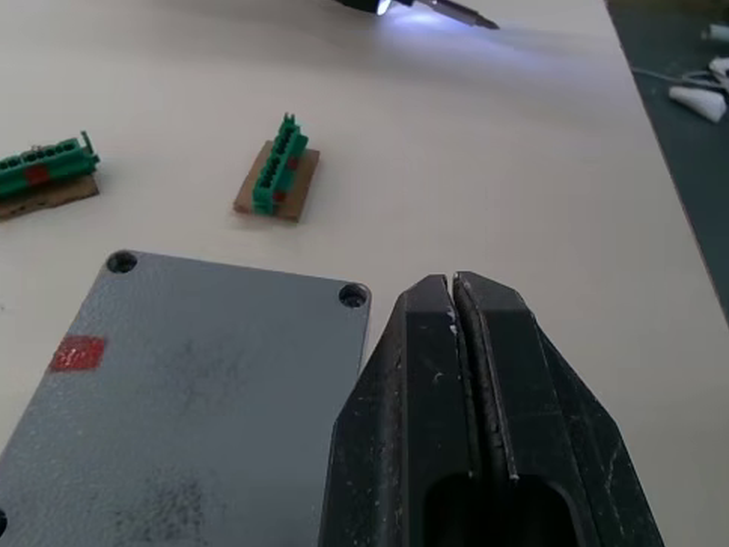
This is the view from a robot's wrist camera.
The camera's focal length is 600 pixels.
Input: Which object, the point at (547, 30) or the point at (79, 446), has more distance to the camera? Answer in JSON.
Output: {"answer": "point at (547, 30)"}
Input: Okay, how far behind the point at (267, 455) does the point at (67, 187) sit, in metres? Answer in JSON.
Output: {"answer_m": 0.106}
Input: What's the depth of the lid seen at (184, 413) in this frame, in metres? Answer in JSON.
Output: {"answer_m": 0.121}
Input: Which one is more distant from the lens: the point at (282, 297) or the point at (238, 461)? Answer in JSON.
Output: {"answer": "point at (282, 297)"}
Input: How far would I have to move to get from the point at (282, 297) to the lid seen at (184, 413) in a straight line, in metres? Answer in JSON.
Output: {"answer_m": 0.034}
